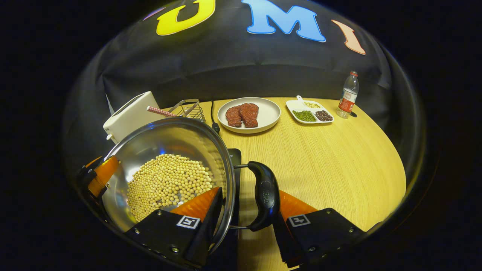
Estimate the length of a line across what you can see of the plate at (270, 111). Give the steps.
Actual span: about 20.0 cm
Opposite edges: (217, 115), (280, 115)
Apparent span = 280 - 217 = 63 px
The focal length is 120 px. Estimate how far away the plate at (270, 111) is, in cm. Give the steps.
Depth = focal length * actual span / apparent span = 120 * 20.0 / 63 = 38.1 cm
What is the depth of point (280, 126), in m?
0.348
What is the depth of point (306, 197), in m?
0.184
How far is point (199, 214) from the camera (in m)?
0.073
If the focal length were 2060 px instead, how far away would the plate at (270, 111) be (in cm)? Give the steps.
Depth = focal length * actual span / apparent span = 2060 * 20.0 / 63 = 654.0 cm
